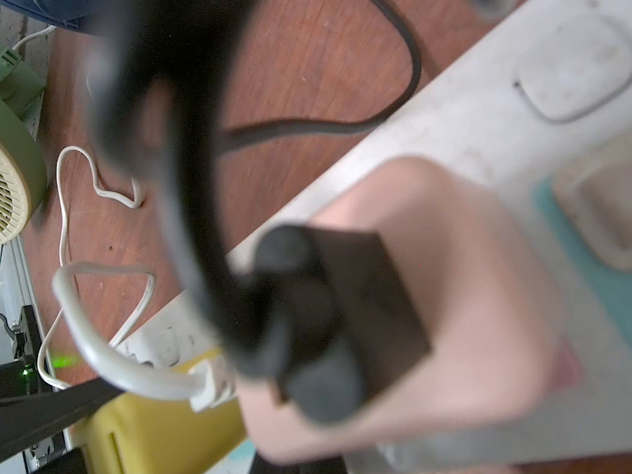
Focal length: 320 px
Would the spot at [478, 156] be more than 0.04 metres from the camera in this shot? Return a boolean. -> True
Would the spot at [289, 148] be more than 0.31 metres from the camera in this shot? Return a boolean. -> False
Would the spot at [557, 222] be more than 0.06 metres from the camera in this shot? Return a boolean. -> True
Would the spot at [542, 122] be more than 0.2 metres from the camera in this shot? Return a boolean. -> False
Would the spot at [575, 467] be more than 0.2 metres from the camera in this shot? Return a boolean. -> False
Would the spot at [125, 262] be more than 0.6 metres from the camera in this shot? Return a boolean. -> False
